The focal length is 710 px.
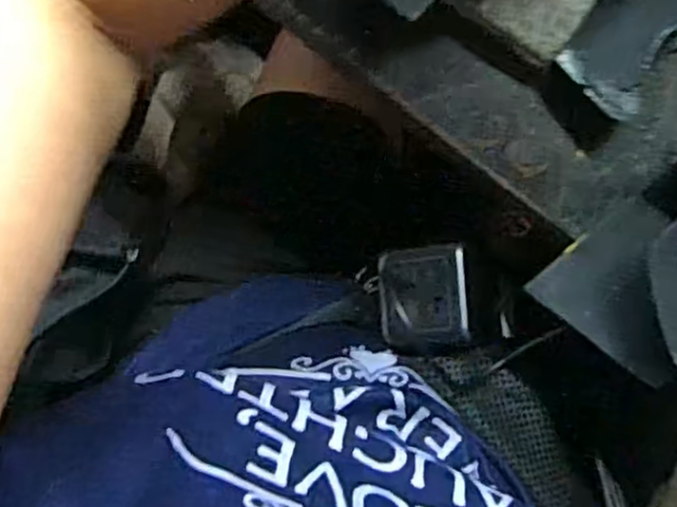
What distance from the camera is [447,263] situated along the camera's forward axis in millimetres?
360

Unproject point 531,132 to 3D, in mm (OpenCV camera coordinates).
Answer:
(90, -56, 329)

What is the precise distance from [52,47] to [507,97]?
20.4cm

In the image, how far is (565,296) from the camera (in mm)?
327

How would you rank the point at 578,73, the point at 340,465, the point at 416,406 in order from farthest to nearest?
1. the point at 416,406
2. the point at 578,73
3. the point at 340,465

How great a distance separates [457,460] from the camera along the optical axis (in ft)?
1.12

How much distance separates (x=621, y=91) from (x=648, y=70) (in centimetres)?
1.9

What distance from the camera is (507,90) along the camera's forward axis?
12.90 inches

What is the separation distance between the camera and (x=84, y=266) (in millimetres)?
469

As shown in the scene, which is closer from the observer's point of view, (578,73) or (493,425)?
(578,73)

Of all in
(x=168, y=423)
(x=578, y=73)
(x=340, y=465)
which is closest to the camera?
(x=168, y=423)

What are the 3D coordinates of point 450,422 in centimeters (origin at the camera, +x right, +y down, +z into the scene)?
(5.5, 8.3, 34.7)

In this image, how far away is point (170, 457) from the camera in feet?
0.76

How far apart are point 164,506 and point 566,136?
237 mm

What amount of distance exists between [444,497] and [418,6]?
0.650ft

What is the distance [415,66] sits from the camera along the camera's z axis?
1.052 feet

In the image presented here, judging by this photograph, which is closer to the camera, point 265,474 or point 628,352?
point 265,474

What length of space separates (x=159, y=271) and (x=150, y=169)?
7.7 centimetres

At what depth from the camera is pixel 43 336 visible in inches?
18.16

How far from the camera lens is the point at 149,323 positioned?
50.9cm

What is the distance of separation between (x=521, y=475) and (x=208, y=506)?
0.19 meters

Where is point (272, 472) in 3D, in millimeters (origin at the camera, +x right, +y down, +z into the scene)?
(-24, 79, 256)

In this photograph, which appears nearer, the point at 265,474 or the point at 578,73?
the point at 265,474
